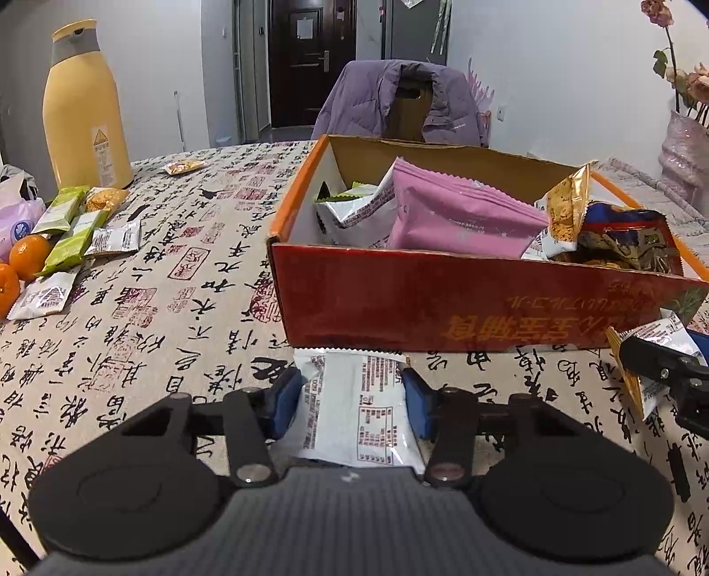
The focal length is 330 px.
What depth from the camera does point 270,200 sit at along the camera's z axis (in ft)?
1.16

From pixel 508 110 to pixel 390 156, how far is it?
165.0cm

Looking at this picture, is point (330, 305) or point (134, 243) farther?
point (134, 243)

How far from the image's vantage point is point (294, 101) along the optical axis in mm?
3939

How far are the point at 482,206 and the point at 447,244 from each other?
2.4 centimetres

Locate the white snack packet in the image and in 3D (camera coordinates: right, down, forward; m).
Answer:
(355, 408), at (0.001, 0.047, 0.133)

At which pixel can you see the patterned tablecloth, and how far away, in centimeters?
[146,288], 22.9 centimeters

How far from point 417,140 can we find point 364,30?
373.7 centimetres

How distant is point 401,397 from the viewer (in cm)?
13.8

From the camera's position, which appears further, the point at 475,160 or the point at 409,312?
the point at 475,160

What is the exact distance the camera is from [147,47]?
65.64 inches

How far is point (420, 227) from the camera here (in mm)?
141

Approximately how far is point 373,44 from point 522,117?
10.872 ft

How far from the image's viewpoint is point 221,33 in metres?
2.08

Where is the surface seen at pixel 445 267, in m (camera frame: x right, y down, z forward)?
(0.042, -0.013, 0.144)

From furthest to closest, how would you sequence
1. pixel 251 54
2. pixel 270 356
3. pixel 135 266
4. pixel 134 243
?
pixel 251 54 → pixel 134 243 → pixel 135 266 → pixel 270 356

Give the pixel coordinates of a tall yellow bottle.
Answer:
[84, 107]

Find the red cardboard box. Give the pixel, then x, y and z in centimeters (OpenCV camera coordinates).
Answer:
(443,306), at (4.5, 0.5, 16.0)

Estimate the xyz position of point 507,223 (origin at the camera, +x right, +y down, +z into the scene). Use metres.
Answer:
(0.071, -0.032, 0.137)

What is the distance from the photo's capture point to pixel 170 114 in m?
2.08

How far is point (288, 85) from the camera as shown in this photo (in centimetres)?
379.2
